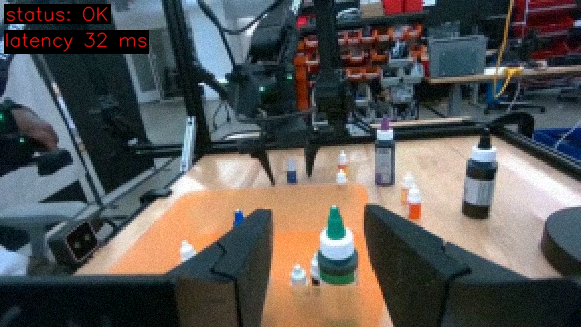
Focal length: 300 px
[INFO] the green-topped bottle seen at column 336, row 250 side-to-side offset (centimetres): 2.6 right
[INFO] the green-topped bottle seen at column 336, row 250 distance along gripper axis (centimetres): 10.3
